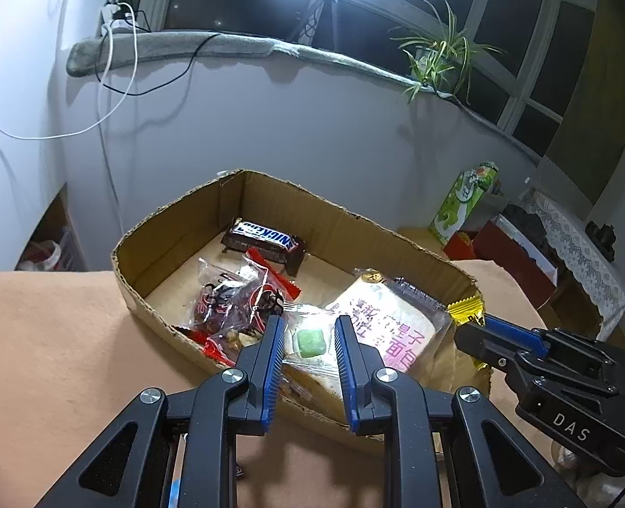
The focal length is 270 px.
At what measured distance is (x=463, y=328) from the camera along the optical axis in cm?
14.2

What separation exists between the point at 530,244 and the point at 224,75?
1.00 metres

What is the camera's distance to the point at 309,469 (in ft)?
0.45

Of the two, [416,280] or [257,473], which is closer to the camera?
[257,473]

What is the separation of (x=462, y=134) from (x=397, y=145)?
0.23 m

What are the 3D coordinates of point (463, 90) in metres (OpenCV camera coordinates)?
(0.381, -0.409, 0.517)

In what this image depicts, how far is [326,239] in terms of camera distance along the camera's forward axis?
0.26m

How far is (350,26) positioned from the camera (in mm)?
526

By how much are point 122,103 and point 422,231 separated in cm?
94.0

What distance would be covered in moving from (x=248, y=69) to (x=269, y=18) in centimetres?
78.5

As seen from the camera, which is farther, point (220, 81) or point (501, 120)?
point (501, 120)

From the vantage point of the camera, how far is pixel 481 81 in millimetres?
1264

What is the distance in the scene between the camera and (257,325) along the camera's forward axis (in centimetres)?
13.8

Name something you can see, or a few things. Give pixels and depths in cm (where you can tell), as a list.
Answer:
- peach-coloured cloth-covered table (39,340)
- green sweet (310,342)
- open brown cardboard box (146,242): 17.3 cm

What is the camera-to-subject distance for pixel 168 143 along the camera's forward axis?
19.01 inches

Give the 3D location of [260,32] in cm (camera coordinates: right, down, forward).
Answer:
(-22.8, -97.9, 90.1)

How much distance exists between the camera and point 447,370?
0.19 meters

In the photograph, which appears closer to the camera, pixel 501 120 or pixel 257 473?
pixel 257 473
